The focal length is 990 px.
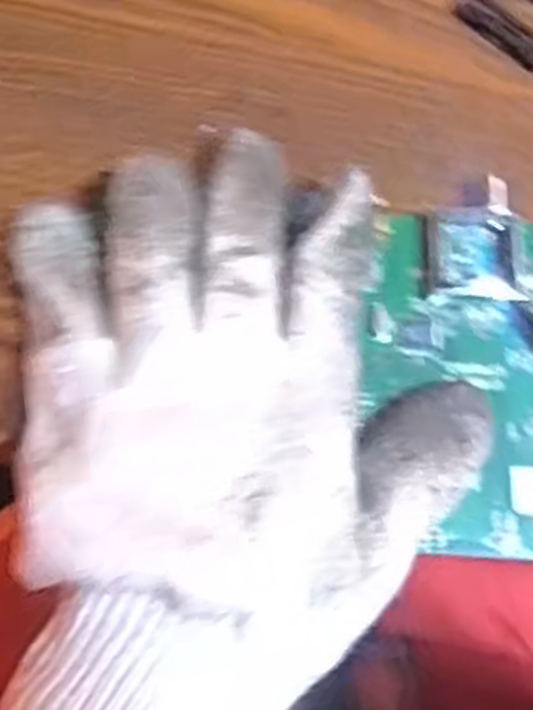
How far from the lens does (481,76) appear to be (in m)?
0.35

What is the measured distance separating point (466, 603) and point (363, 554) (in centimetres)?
22.4

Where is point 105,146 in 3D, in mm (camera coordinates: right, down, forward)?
(-56, -72, 340)

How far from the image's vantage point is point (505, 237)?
0.32 metres

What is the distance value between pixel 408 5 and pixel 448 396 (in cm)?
15.2

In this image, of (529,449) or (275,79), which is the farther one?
(275,79)

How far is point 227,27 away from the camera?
0.35 meters

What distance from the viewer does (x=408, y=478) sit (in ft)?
0.94

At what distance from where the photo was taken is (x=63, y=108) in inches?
13.41

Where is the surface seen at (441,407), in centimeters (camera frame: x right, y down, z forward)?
(5.1, 1.4, 29.6)

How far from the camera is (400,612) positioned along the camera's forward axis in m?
0.48

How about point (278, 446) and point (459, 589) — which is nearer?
point (278, 446)

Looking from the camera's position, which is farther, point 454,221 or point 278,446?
point 454,221

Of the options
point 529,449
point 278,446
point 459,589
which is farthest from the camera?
point 459,589

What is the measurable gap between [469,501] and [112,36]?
0.656 feet

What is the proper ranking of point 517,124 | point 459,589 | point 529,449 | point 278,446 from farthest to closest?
point 459,589 → point 517,124 → point 529,449 → point 278,446

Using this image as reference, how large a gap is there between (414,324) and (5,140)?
0.15 m

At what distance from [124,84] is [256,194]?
77mm

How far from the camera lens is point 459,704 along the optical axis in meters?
0.44

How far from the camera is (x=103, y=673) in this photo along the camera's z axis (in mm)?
265

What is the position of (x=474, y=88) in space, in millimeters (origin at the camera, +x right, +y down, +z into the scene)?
(75, -95, 347)

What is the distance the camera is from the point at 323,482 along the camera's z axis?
0.28 m

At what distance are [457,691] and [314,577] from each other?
0.650 ft
